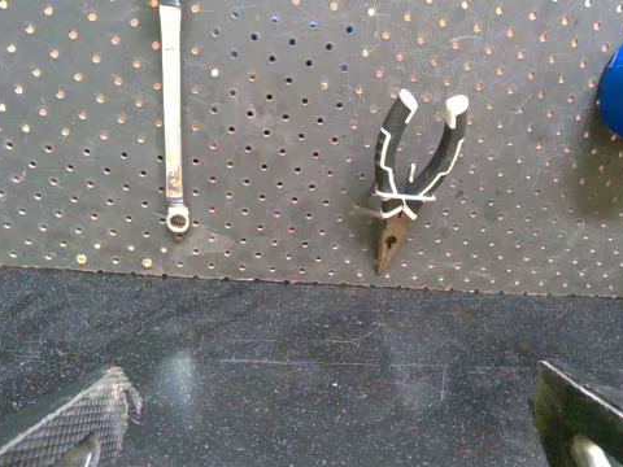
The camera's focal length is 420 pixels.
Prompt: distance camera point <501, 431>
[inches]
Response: roughly 10.5 inches

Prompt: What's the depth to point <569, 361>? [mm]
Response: roughly 328 millimetres

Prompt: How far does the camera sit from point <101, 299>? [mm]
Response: roughly 327 millimetres

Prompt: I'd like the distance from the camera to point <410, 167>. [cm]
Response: roughly 33.4 centimetres

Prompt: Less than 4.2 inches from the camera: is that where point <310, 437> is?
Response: no

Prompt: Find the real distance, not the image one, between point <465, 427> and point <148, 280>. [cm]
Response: roughly 26.3 centimetres

